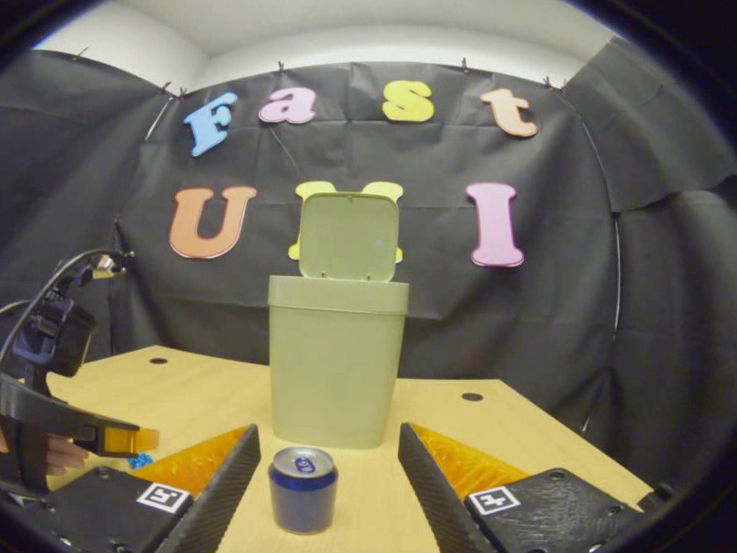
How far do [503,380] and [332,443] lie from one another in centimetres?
62.8

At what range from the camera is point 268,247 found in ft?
2.899

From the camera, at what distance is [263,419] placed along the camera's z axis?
0.443 meters

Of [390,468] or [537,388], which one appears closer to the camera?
[390,468]

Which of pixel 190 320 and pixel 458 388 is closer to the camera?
pixel 458 388

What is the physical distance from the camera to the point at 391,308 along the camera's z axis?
380mm

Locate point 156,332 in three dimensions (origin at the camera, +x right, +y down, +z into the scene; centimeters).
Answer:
(-75.6, 21.1, 82.2)

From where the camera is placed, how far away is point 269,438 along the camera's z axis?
376 mm

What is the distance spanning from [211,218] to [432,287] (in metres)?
0.768

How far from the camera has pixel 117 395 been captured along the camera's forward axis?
0.381 m

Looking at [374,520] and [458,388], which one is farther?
[458,388]

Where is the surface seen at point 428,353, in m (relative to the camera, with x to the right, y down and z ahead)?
(0.181, 0.250, 0.815)

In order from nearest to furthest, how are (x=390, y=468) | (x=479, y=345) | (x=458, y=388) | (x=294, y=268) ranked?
(x=390, y=468)
(x=458, y=388)
(x=479, y=345)
(x=294, y=268)

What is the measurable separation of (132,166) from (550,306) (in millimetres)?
1623

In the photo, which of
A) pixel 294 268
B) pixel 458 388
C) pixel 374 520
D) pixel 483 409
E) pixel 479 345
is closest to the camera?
pixel 374 520

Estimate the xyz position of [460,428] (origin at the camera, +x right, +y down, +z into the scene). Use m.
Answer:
(0.184, 0.318, 0.461)

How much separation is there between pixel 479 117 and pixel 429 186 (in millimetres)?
417

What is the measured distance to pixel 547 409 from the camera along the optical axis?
28.75 inches

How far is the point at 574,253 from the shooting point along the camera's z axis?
77.1 cm

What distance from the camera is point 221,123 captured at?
0.938 meters

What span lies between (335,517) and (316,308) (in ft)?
0.992

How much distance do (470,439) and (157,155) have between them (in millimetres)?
1485

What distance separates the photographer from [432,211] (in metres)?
0.876
